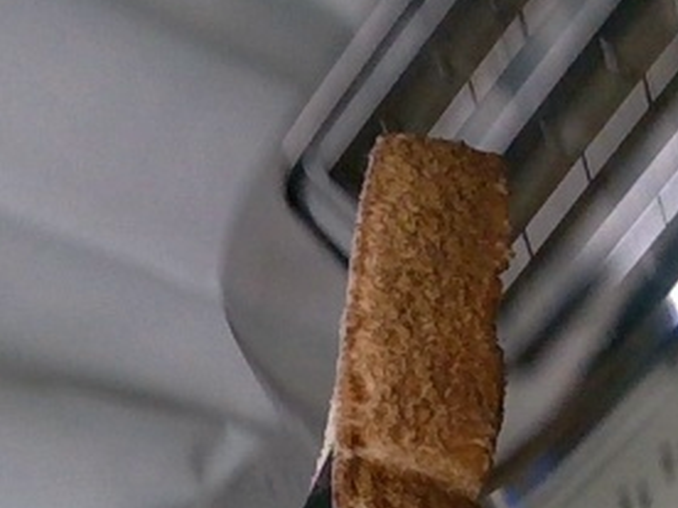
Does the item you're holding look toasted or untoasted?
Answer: Toasted and browned
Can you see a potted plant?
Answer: No
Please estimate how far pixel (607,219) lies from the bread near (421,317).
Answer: About 5.2 inches apart.
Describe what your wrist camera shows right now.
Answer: A piece of browned bread is in the foreground, reaching up from the bottom edge of the view. Behind it is a shiny metal toaster with long slots running diagonally. A plain, pale grey surface fills the left side.
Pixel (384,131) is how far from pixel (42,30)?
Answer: About 6.0 inches.
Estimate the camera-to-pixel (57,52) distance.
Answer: Close to 14.2 inches.
